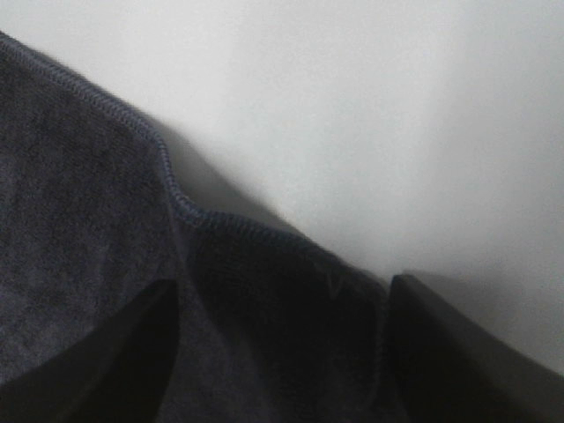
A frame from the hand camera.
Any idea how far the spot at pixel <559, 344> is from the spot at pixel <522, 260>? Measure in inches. Just about 0.9 inches.
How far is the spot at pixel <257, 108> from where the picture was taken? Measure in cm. Depth: 13.2 centimeters.
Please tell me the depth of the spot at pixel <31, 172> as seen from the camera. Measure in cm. Depth: 15.5 centimeters.
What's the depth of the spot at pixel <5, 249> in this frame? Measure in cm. I'd estimate 15.9 centimeters.
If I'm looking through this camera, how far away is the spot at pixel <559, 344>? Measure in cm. Approximately 11.4 centimeters.
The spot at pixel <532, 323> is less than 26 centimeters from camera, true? yep
